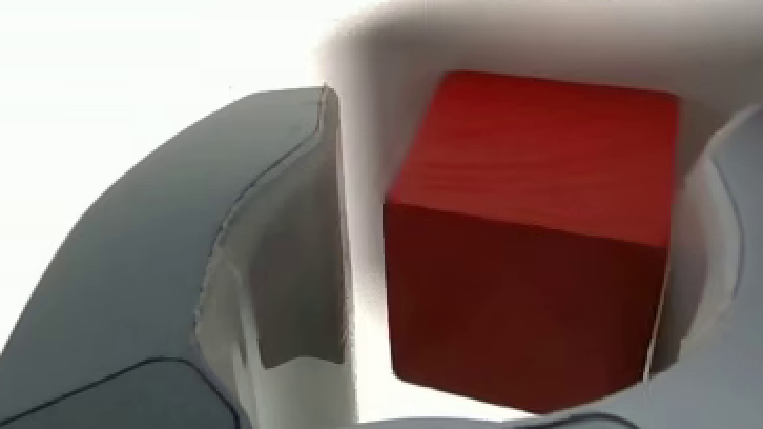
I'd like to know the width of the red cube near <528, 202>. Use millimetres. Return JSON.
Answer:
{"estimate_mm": 38}
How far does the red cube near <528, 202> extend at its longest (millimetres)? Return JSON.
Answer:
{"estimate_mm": 53}
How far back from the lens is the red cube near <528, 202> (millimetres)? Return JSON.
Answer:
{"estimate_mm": 114}
